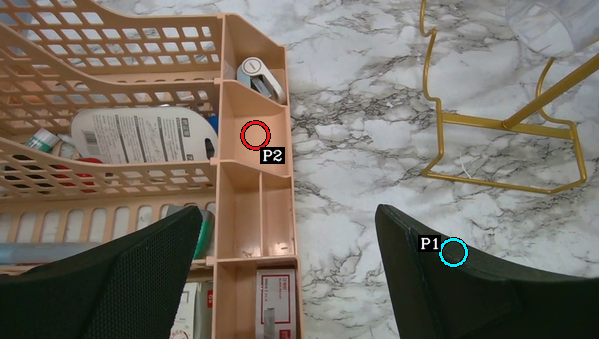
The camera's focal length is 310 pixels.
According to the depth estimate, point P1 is 9cm from the camera.
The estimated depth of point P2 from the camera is 33cm.
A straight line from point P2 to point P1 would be 27cm long.
